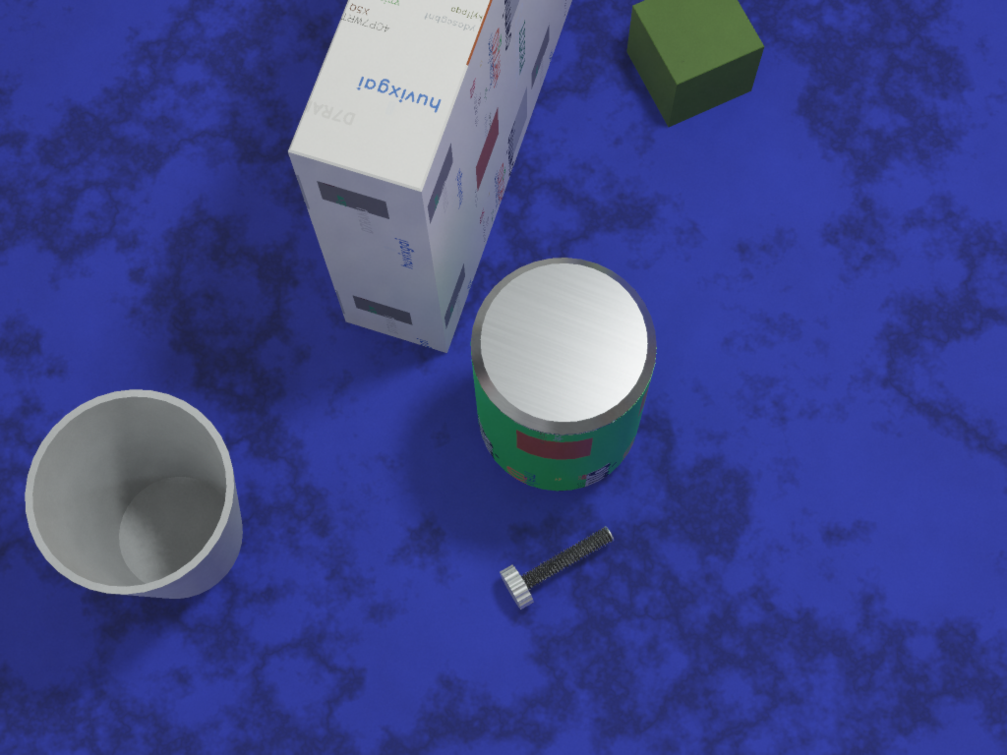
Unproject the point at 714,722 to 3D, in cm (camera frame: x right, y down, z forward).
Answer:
(9.2, 15.0, 69.4)

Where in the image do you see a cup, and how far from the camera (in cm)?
[136, 497], 72.3 cm

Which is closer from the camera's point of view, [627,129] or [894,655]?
[894,655]

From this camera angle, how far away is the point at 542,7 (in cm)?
70.6

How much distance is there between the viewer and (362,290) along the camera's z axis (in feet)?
2.277

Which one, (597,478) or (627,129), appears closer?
(597,478)

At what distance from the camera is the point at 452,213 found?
0.641 metres

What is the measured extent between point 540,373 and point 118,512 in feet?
0.711

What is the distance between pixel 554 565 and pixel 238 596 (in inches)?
5.60

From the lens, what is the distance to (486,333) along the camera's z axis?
2.071 ft

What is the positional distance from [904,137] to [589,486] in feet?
0.763

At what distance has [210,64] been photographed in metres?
0.789

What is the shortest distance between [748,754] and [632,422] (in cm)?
15.7

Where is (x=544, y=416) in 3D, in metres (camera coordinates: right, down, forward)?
(0.016, 0.015, 0.621)

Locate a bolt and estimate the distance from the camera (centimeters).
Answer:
(551,566), 70.2 centimeters

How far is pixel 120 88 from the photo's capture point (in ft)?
2.579

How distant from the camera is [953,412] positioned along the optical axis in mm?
733

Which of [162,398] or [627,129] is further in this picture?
[627,129]

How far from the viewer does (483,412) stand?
0.667m
